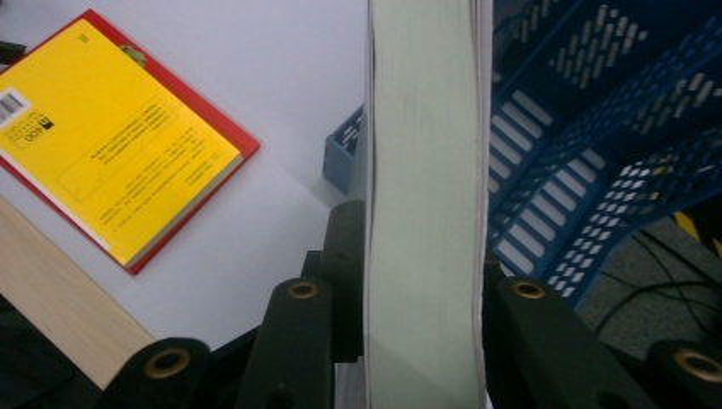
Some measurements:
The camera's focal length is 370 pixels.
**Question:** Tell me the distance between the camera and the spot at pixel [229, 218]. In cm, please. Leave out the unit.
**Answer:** 37.3

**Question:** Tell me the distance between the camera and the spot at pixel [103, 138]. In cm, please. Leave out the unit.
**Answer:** 34.7

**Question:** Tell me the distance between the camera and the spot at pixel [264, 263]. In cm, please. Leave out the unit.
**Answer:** 36.7

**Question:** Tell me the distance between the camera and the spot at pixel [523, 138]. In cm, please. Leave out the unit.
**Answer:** 43.7

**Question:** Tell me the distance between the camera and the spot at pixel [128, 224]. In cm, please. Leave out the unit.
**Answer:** 33.2

